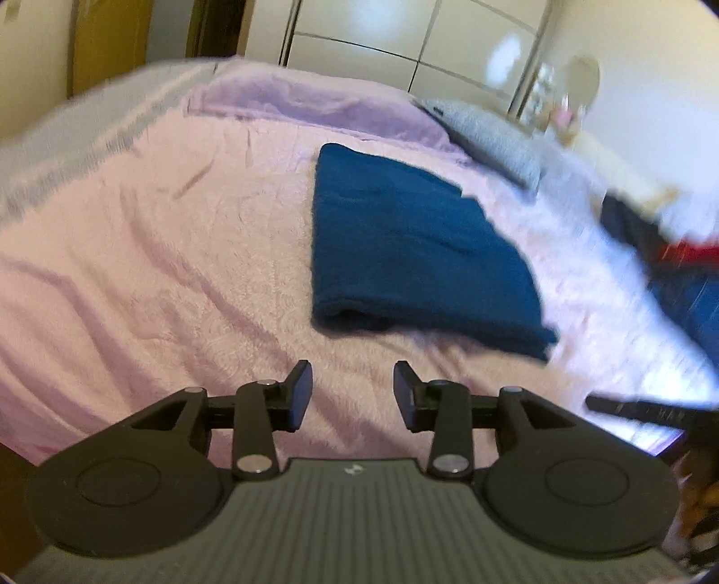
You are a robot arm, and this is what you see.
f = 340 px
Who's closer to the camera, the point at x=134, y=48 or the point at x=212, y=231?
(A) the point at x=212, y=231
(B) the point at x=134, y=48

A

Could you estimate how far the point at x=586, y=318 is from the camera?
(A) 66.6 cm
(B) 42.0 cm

B

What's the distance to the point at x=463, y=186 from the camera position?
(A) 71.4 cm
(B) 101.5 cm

A

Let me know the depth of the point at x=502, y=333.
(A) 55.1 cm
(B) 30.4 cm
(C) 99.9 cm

B

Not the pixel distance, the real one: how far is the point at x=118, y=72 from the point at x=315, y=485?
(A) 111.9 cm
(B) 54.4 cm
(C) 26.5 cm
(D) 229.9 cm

D

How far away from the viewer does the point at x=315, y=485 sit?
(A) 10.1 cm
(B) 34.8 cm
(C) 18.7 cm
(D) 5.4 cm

D

